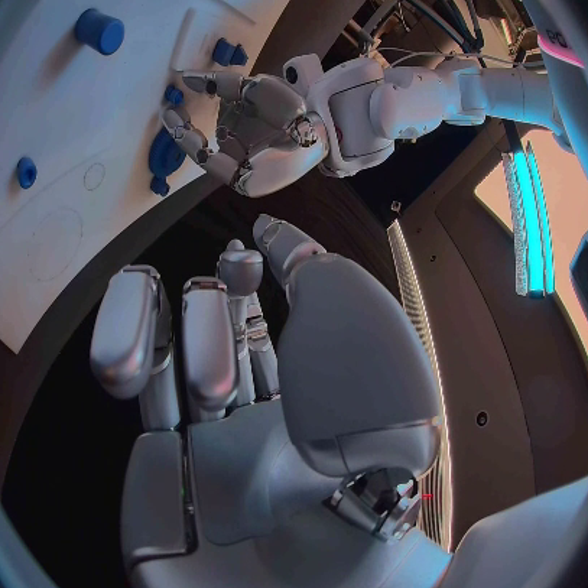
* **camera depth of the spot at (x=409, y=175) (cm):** 226
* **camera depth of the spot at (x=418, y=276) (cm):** 195
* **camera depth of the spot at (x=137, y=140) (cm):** 13
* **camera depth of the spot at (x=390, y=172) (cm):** 228
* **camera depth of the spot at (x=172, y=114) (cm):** 14
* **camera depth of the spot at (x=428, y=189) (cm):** 222
